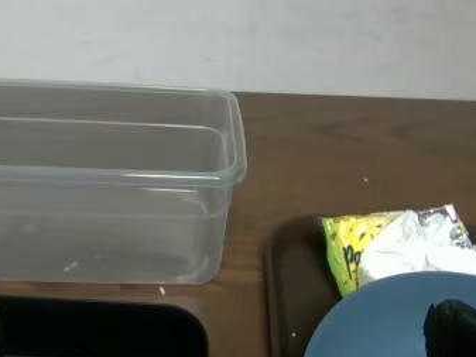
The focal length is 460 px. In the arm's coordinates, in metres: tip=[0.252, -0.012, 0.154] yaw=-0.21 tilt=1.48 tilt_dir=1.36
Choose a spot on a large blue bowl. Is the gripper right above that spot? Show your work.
Large blue bowl: at (366, 353)
Where the gripper would land: below the picture
Gap right in the picture ≈ 0.096 m
Gap up in the picture ≈ 0.101 m
Picture right, in the arm's axes = (cos(yaw), sin(yaw)) = (cos(-0.21), sin(-0.21)) = (0.978, -0.208)
Picture up, in the arm's axes = (-sin(yaw), cos(yaw)) = (0.208, 0.978)
Move = gap right · picture right + gap up · picture up = 0.096 · (0.978, -0.208) + 0.101 · (0.208, 0.978) = (0.115, 0.079) m
New position = tip + move = (0.252, -0.012) + (0.115, 0.079) = (0.367, 0.067) m
Distance to move = √(0.115² + 0.079²) = 0.140 m
Lined up (within 0.02 m)? 0.140 ≥ 0.02, so no
